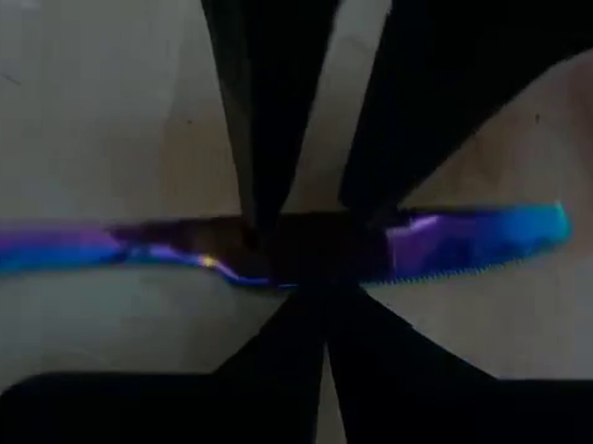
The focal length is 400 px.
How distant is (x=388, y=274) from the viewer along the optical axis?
0.12m

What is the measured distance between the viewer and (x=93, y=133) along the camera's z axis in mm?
110

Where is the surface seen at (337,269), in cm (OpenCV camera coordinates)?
(1.2, 1.4, 11.4)

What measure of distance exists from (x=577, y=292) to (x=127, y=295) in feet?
0.43

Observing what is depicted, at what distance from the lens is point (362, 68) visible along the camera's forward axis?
0.399 ft

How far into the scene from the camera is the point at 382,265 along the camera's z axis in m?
0.12

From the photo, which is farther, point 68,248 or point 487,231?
point 487,231

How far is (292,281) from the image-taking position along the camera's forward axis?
111 mm

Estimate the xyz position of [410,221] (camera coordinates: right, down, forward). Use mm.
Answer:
(34, 0, 122)

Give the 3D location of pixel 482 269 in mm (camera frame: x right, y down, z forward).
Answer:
(56, 14, 122)

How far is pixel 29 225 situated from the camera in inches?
4.08

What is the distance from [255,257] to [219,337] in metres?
0.02

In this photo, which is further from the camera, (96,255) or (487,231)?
(487,231)

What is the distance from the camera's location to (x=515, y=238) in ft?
0.41

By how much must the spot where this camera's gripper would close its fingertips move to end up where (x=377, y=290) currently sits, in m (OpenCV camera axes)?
(0.017, 0.001, 0.006)

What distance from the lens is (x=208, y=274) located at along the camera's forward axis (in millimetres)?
109

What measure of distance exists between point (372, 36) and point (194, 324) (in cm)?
10.0

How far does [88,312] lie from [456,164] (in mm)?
116

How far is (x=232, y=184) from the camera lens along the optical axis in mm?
114

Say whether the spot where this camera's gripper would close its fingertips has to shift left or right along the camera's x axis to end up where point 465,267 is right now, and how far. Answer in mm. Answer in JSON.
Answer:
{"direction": "right", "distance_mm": 44}

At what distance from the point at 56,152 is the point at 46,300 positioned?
0.04 metres

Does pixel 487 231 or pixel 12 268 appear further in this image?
pixel 487 231

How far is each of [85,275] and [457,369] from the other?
9.1 cm

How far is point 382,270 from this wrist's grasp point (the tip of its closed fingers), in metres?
0.02
